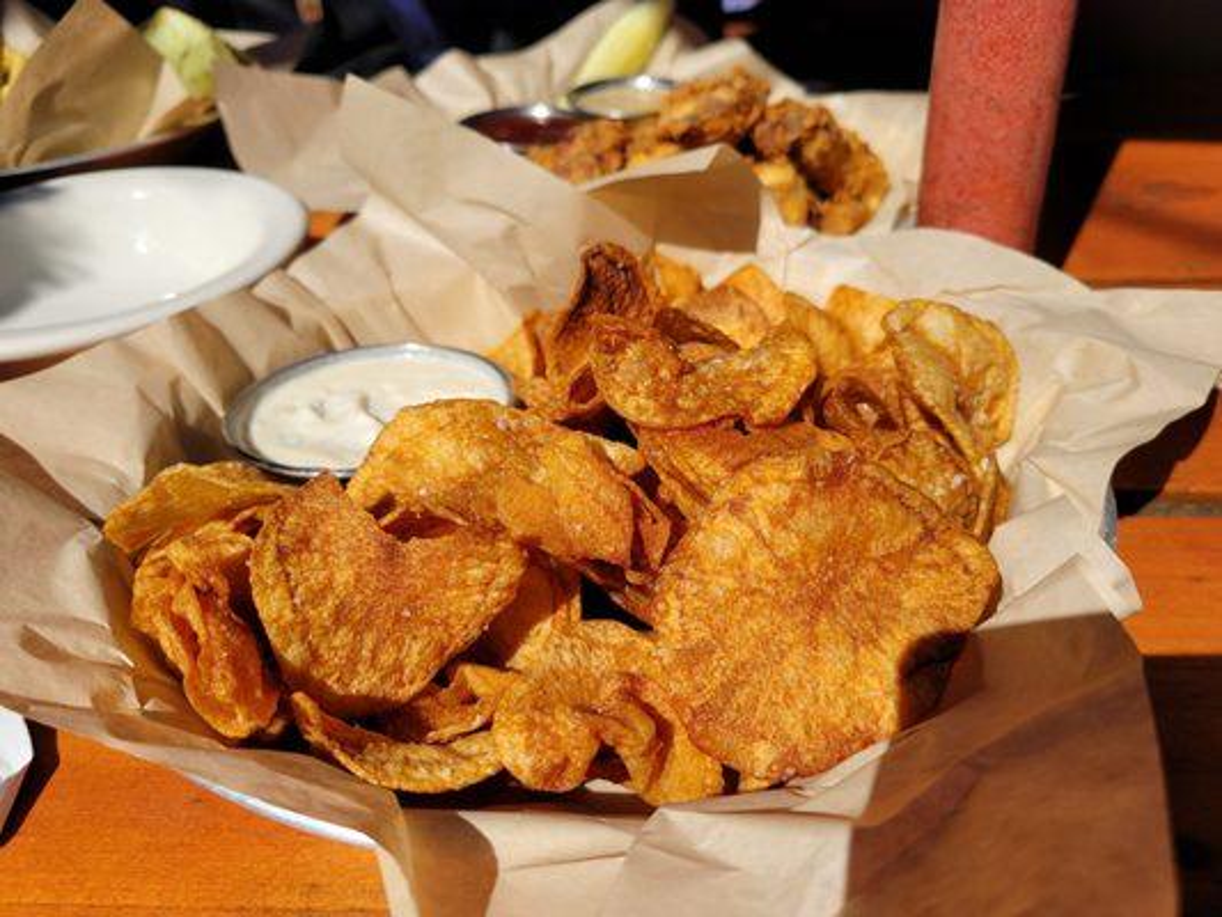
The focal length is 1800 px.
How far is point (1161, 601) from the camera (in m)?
0.41
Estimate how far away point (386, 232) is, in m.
0.53
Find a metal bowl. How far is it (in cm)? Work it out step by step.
Pixel: (303, 367)
Edge pixels: (221, 434), (478, 354)
Span in the image = √((478 - 221)² + (434 - 354)²) = 269 px
Actual span ≈ 6.8 cm
Depth = focal length · actual span / span in the image = 1800 · 6.8 / 269 = 45.5 cm
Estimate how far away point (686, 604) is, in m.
0.35
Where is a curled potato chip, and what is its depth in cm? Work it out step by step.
Pixel: (810, 610)
Edge pixels: (691, 730), (925, 500)
Span in the image = √((925 - 691)² + (730 - 500)²) = 328 px
Actual span ≈ 6.5 cm
Depth = focal length · actual span / span in the image = 1800 · 6.5 / 328 = 35.7 cm
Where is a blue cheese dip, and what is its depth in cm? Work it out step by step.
Pixel: (356, 402)
Edge pixels: (235, 443), (494, 365)
Span in the image = √((494 - 235)² + (443 - 365)²) = 270 px
Actual span ≈ 7.0 cm
Depth = focal length · actual span / span in the image = 1800 · 7.0 / 270 = 46.7 cm
